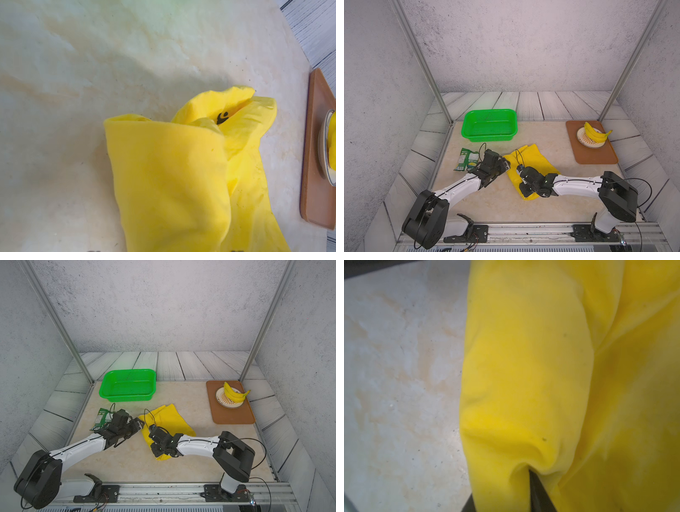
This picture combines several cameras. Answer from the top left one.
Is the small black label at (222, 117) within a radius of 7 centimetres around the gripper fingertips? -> No
